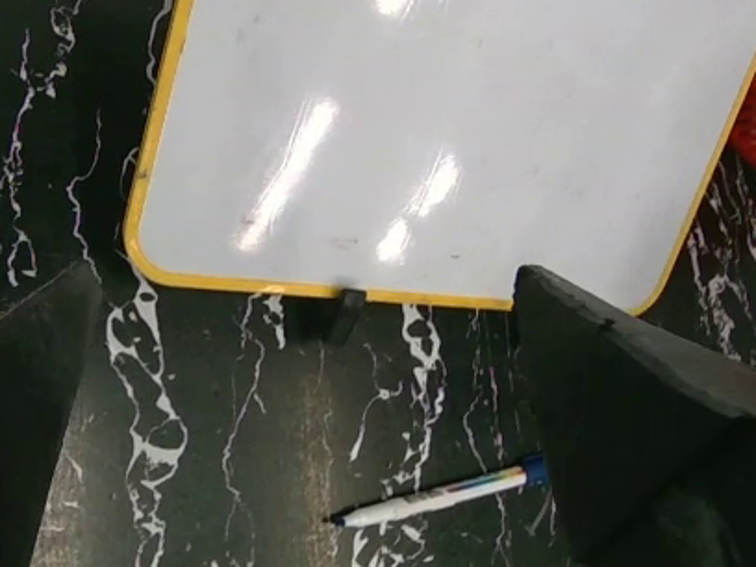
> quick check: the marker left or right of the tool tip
Right
